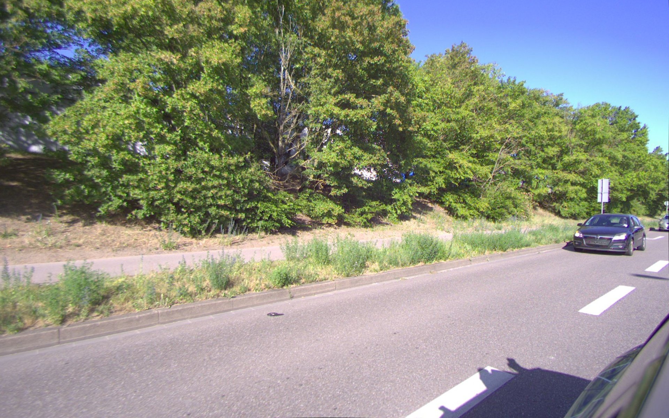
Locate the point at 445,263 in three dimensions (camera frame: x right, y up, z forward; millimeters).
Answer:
(2916, -1422, 8744)

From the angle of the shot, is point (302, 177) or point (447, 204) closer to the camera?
point (302, 177)

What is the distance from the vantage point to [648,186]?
41.0 meters

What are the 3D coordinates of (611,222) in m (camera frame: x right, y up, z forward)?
(11.93, -0.71, 14.66)

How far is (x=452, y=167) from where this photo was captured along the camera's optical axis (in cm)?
2114

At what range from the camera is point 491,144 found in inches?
958

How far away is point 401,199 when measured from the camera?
1581cm

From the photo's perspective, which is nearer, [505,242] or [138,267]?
[138,267]

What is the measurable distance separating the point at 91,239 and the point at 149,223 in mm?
1714

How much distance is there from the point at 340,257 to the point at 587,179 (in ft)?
109

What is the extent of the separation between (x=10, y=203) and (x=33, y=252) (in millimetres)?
2675

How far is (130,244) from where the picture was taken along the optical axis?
837 centimetres

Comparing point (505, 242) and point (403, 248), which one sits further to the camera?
point (505, 242)

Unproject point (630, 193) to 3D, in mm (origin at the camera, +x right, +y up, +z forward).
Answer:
(35177, 1328, 40438)

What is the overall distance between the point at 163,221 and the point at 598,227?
14745 millimetres

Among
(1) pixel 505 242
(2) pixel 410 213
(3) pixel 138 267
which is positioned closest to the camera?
(3) pixel 138 267

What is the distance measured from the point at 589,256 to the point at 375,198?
8.32 m

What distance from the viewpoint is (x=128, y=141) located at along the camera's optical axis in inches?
329

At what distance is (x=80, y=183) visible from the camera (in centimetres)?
874

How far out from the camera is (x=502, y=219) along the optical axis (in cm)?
2139

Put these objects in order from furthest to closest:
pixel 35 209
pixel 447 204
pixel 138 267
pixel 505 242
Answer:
pixel 447 204 > pixel 505 242 > pixel 35 209 > pixel 138 267

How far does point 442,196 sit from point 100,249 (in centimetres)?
1803

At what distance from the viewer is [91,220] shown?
9018mm
